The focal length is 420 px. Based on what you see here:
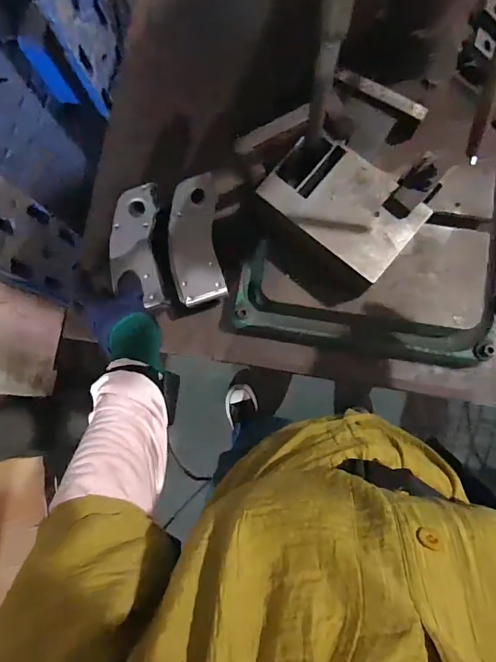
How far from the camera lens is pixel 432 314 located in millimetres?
567

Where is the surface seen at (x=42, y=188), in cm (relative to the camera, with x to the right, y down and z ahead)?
(-46.3, -32.1, 94.1)

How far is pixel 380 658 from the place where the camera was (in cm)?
17.8

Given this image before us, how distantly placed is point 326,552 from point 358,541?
0.02 metres

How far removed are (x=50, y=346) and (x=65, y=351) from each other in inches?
3.34

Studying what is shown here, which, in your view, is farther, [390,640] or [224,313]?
[224,313]

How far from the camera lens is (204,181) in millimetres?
580

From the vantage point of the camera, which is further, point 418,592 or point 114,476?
point 114,476

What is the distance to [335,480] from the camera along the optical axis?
0.30 m

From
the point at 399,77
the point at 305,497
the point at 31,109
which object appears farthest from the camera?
the point at 31,109

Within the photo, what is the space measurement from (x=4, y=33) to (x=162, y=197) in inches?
17.45

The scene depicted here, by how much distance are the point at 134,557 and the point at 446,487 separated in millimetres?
275

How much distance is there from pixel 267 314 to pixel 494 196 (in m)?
0.35

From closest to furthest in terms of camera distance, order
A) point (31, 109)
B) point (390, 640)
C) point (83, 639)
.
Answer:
1. point (390, 640)
2. point (83, 639)
3. point (31, 109)

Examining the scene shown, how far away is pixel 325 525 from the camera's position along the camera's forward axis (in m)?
0.23

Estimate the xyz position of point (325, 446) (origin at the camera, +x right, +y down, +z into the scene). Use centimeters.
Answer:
(7.4, 11.1, 40.1)

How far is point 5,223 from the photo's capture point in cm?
69.6

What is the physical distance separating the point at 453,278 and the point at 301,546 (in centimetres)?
46.0

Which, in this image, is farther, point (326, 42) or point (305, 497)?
point (326, 42)

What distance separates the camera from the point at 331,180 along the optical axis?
509 mm

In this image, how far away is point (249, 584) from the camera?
21.1 cm

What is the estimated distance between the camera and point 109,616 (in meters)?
0.23

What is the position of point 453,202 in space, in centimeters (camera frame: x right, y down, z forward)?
(28.2, -17.6, 57.2)
